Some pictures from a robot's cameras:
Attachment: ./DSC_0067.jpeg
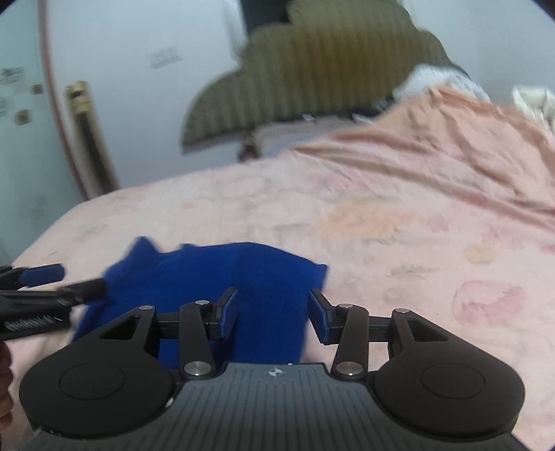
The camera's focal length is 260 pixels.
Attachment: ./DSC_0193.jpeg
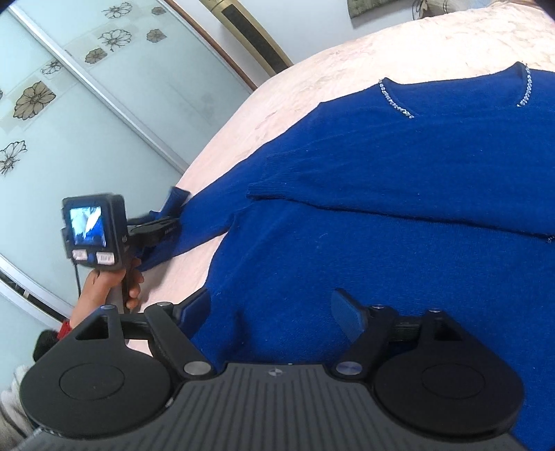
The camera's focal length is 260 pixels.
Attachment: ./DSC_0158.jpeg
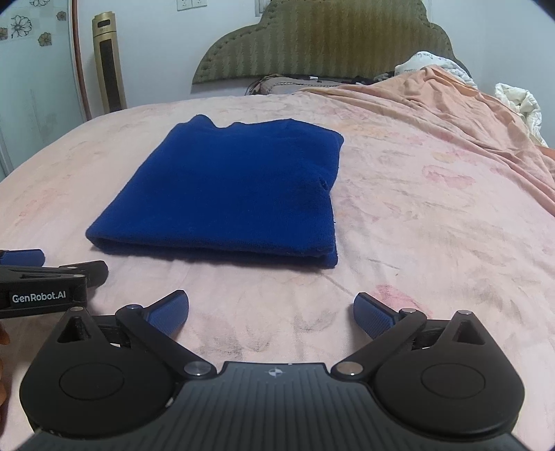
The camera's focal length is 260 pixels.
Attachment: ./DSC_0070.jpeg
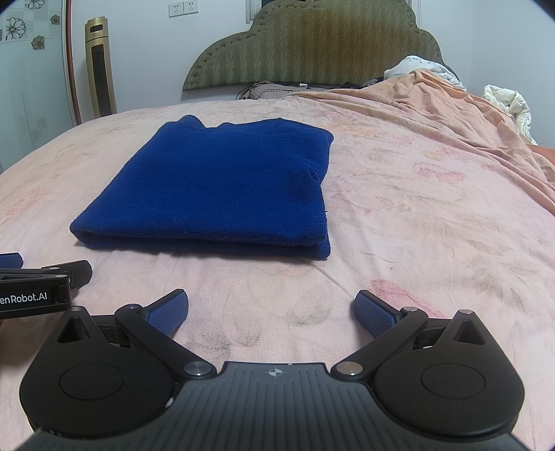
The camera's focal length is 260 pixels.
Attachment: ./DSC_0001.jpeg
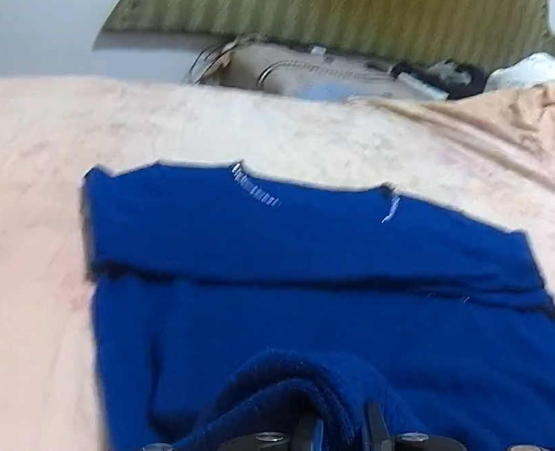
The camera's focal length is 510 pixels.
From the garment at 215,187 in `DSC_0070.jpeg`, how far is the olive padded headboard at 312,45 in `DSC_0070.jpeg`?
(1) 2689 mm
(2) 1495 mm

2

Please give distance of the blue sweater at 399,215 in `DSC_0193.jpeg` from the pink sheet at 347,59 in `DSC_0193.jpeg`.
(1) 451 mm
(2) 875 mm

1

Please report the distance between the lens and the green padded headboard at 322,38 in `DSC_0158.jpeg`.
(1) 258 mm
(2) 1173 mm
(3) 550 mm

2

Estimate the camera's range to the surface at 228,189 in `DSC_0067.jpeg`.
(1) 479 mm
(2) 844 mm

1

